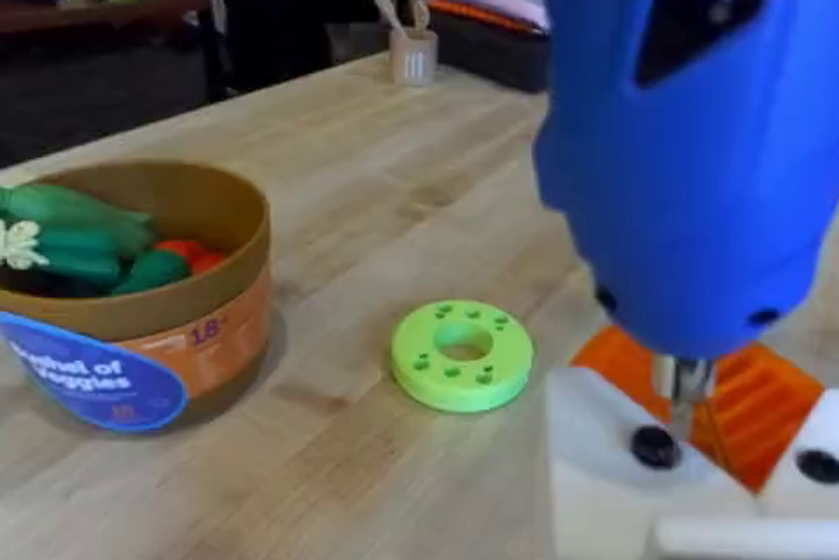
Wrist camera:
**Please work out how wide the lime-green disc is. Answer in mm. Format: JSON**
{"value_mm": 85}

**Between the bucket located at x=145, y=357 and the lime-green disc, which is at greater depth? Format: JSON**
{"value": "lime-green disc"}

